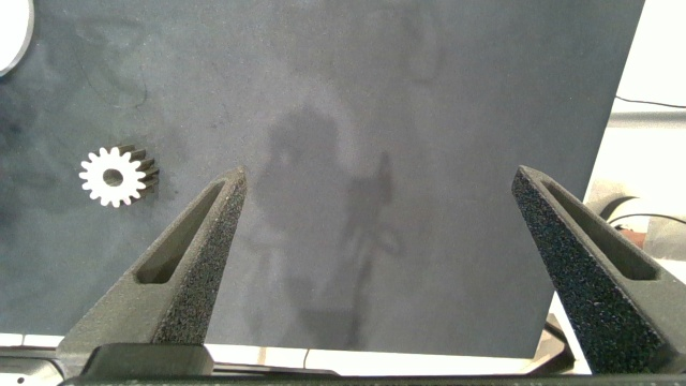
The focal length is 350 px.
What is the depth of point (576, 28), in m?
0.342
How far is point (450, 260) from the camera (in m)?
0.379
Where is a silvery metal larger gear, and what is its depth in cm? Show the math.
Position in the image: (120, 175)
Edges: (112, 148), (127, 204)
Span in the image = √((127 - 112)² + (204 - 148)²) = 58 px
Real span ≈ 4.7 cm
Distance from the camera = focal length · real span / span in the image = 350 · 4.7 / 58 = 28.4 cm
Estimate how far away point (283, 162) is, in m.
0.332
